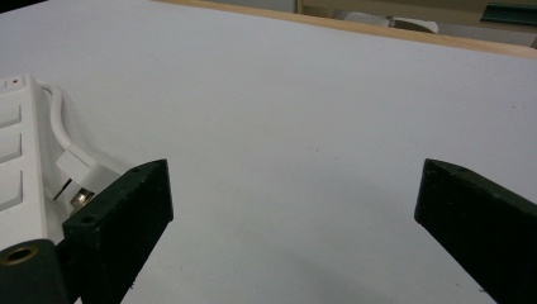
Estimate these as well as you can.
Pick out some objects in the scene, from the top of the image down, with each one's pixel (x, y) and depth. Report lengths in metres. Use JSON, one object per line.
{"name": "white USB cable", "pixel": [93, 176], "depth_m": 0.153}
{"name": "white power strip", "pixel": [29, 177], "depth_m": 0.160}

